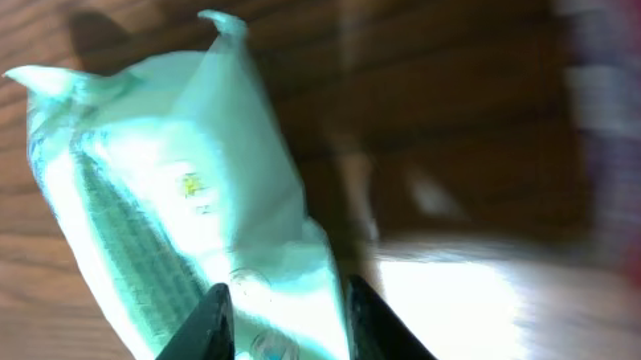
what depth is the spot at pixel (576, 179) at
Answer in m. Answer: In this image, the depth of the spot at pixel (576, 179) is roughly 0.088 m.
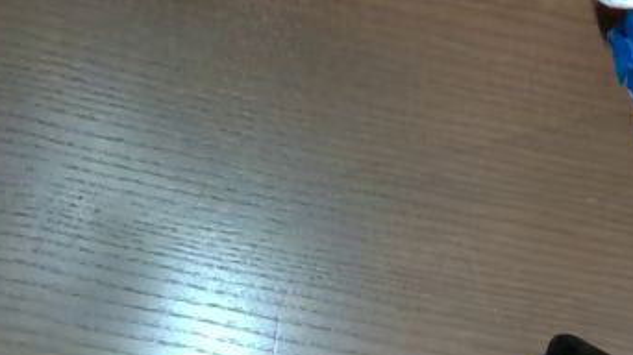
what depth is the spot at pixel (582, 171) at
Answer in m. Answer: In this image, the depth of the spot at pixel (582, 171) is roughly 0.251 m.
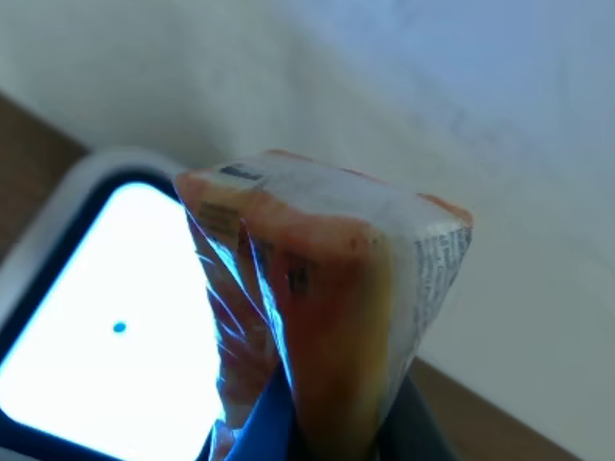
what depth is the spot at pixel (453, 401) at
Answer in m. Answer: In this image, the depth of the spot at pixel (453, 401) is roughly 0.355 m.
